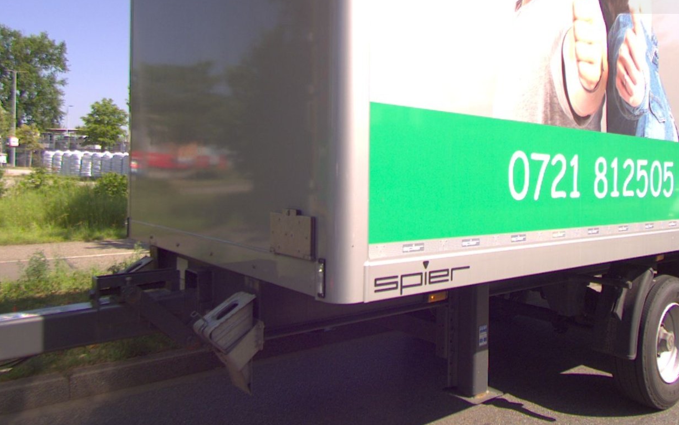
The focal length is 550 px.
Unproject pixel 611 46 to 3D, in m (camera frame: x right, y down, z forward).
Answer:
(1.45, -0.85, 2.80)

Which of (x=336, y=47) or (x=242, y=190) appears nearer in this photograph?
(x=336, y=47)

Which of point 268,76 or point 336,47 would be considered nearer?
point 336,47

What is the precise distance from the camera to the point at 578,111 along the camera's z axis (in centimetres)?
266

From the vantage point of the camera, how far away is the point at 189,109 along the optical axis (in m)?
3.14

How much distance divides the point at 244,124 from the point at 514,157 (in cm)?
124

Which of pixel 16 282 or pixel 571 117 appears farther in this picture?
pixel 16 282

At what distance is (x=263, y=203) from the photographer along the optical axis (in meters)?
2.44

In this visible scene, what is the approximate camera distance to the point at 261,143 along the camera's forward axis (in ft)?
7.93

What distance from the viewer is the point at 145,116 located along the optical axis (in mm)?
3787

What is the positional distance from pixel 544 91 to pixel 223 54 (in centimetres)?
157

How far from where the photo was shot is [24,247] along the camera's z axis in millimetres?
10284

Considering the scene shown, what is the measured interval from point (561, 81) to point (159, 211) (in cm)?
249

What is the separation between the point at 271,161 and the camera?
239 cm

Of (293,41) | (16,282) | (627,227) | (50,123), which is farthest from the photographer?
(50,123)

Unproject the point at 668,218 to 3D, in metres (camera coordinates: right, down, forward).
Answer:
(2.06, 0.04, 3.34)

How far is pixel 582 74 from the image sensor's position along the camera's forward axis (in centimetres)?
268

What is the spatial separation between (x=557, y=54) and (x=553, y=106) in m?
0.25

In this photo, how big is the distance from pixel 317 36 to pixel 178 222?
1.63 metres

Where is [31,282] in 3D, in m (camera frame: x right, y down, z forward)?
(-3.55, 0.76, 6.65)

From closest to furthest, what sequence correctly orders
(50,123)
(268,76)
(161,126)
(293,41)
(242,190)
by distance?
(293,41), (268,76), (242,190), (161,126), (50,123)

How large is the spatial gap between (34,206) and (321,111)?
1212 cm

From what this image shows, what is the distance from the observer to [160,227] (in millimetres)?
3558
